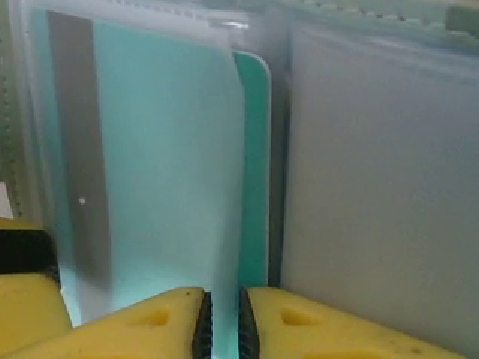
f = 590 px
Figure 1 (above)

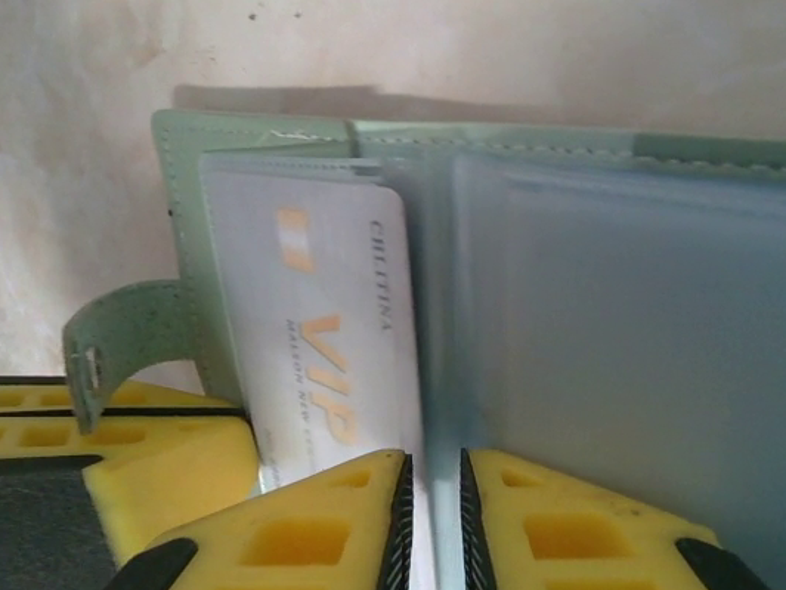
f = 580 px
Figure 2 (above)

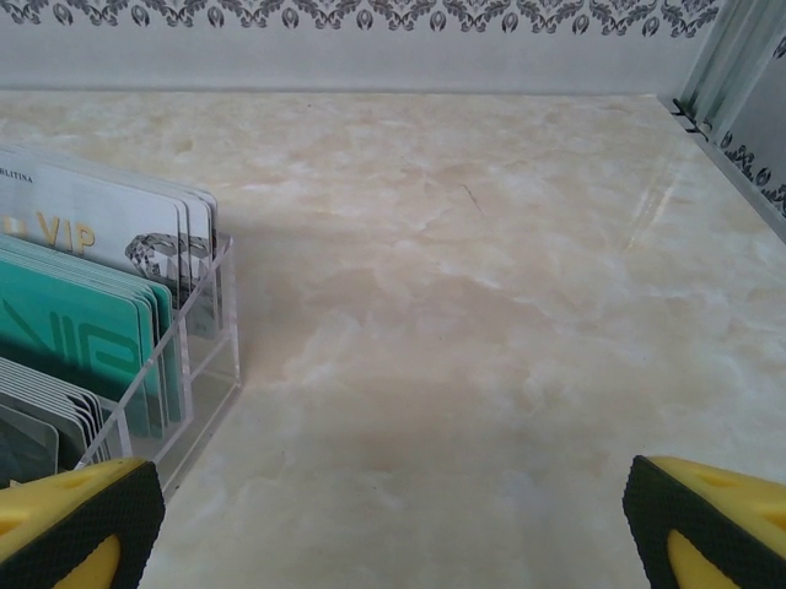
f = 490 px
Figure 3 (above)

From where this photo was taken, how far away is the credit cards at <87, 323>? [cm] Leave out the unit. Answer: 15.3
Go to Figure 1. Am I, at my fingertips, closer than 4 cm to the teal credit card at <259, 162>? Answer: Yes.
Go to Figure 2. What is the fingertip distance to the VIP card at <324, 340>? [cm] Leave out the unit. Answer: 3.2
